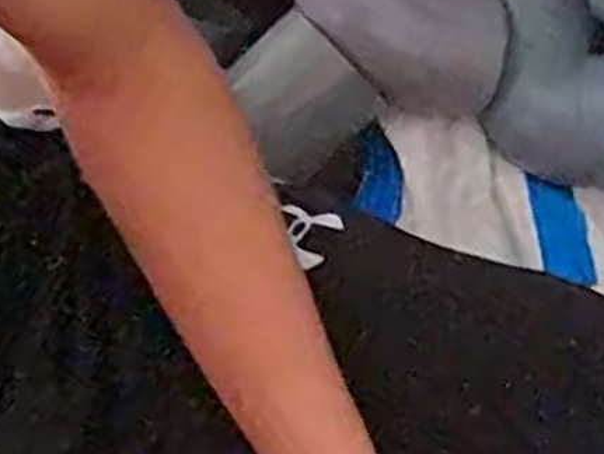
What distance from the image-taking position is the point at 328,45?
0.871 m

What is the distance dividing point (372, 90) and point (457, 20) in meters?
0.102

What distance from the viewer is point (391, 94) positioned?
0.881 m

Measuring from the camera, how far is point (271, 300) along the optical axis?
44.3 cm

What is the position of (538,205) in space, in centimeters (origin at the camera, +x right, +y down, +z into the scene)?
(21.8, -2.0, 90.8)

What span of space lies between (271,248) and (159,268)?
5.0cm

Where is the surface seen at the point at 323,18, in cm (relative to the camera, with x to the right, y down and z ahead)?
(1.9, -18.0, 86.5)

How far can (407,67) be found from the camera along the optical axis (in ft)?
2.816

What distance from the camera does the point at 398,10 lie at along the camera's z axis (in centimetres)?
84.3

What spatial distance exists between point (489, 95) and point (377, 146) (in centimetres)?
12.3

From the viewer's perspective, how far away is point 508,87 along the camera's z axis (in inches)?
33.00

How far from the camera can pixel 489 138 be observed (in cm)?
90.7

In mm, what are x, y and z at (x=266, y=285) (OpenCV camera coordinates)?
(-14, 25, 445)

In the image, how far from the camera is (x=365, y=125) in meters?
0.904

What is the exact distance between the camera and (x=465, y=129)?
91.1 cm

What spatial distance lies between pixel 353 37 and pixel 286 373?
486 mm
